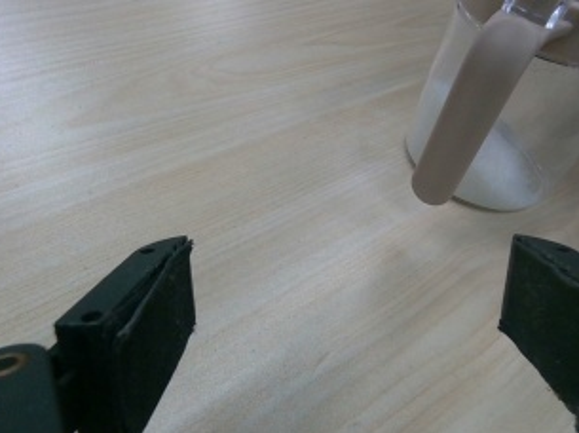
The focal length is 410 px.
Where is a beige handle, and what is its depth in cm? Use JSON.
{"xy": [511, 38], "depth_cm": 12.2}
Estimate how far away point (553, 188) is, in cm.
21.7
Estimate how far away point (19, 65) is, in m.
0.220
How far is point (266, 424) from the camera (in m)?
0.126
